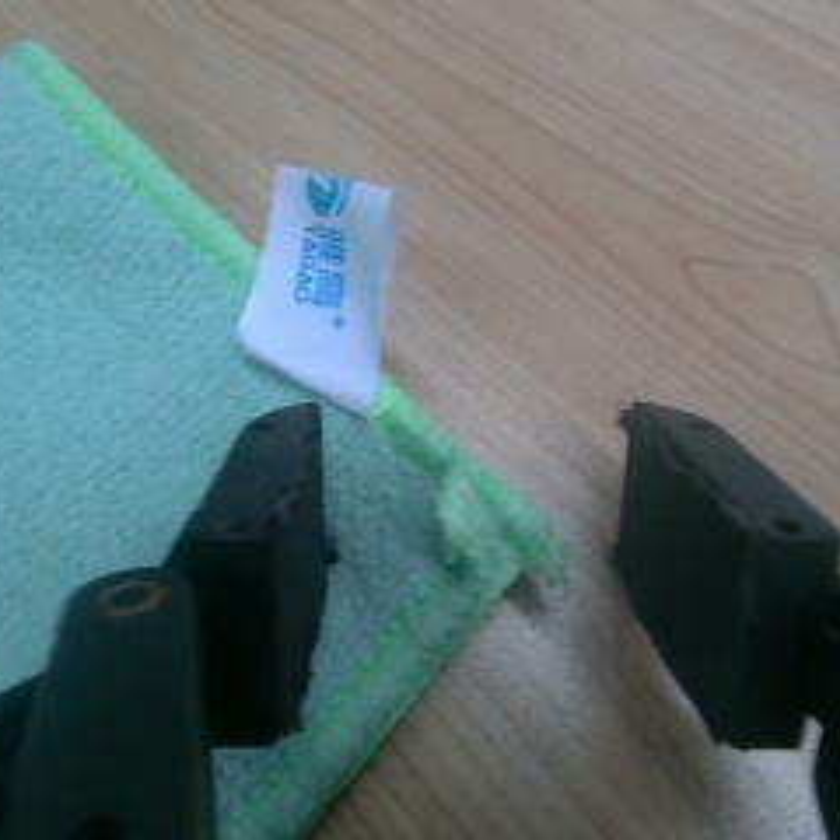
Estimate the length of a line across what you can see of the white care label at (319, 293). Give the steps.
True size ≈ 2.7 cm
Opposite edges: (302, 384), (343, 178)
Size in pixels = √((343 - 302)² + (384 - 178)²) = 210 px
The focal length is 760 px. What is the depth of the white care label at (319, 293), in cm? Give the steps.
Distance = focal length · true size / size in pixels = 760 · 2.7 / 210 = 9.8 cm
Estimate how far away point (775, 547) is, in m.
0.07
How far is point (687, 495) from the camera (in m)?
0.08
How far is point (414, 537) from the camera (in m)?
0.09
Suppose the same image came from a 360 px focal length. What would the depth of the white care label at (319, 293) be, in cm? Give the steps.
Distance = focal length · true size / size in pixels = 360 · 2.7 / 210 = 4.6 cm
